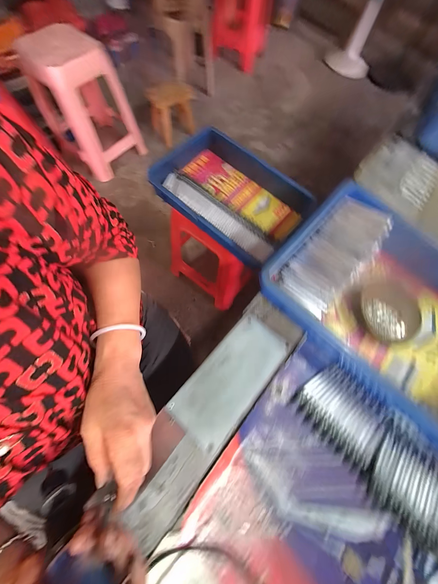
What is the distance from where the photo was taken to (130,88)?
1.25m

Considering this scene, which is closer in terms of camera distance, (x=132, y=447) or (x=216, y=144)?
(x=132, y=447)

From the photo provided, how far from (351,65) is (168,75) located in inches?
58.18

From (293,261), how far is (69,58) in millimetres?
1205

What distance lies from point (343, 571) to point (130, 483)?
0.32 metres

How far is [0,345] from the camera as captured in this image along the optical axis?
0.473 ft

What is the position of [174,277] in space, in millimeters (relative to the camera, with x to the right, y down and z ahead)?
(-227, -73, 1057)

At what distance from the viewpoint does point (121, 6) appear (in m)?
1.26

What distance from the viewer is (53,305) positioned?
0.596 feet

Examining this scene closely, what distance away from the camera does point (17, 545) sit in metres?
0.21

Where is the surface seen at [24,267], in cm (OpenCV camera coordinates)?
(-14.5, -1.8, 15.3)

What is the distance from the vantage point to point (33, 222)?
15.0 cm

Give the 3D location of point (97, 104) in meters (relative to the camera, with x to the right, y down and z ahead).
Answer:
(-0.717, -1.110, 1.213)

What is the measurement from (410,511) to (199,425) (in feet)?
1.01

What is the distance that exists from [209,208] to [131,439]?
574 mm

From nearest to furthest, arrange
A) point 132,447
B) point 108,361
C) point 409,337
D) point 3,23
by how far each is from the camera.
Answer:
point 132,447 < point 108,361 < point 409,337 < point 3,23

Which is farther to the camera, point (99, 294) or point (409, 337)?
point (409, 337)

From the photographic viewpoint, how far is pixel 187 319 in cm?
102.6

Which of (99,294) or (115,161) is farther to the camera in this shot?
(115,161)

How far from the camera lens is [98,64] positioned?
868 mm

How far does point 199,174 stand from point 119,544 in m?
0.78

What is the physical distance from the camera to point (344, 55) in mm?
1624

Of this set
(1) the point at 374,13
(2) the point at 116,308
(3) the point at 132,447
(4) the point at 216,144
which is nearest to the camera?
(3) the point at 132,447
